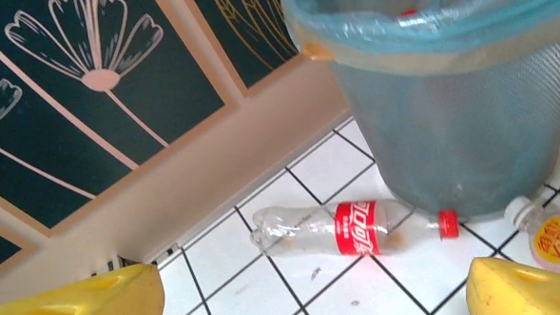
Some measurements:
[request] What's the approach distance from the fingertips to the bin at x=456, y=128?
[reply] about 22.0 centimeters
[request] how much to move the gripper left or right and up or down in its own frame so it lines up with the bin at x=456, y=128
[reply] 12.6 centimeters right; 5.9 centimeters down
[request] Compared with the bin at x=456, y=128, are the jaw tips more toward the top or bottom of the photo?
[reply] bottom
